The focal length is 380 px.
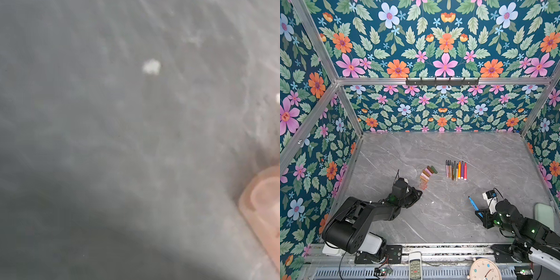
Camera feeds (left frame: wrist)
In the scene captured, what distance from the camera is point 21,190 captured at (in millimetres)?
70

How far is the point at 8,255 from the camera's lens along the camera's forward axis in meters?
0.069

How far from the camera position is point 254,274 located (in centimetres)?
9.8

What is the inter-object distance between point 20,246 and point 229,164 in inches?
1.83

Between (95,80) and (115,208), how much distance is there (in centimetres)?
2.2

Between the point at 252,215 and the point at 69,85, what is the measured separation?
4.9 centimetres

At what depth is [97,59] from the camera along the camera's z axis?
0.075 meters

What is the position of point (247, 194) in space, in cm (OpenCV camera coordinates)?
(2.7, 1.3, 9.2)

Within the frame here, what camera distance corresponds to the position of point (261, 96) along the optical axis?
96 mm

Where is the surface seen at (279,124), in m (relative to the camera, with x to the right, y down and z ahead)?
(0.038, -0.004, 0.100)

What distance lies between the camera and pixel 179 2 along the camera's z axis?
0.083 m

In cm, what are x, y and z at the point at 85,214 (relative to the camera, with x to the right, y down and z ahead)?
(-0.9, 1.3, 7.5)

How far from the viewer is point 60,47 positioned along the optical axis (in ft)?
0.236

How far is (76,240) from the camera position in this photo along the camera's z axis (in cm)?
7.4

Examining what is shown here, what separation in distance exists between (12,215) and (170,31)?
0.141ft

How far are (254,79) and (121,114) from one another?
37 millimetres

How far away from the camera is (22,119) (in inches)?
2.74

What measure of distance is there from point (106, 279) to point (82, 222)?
0.012 meters
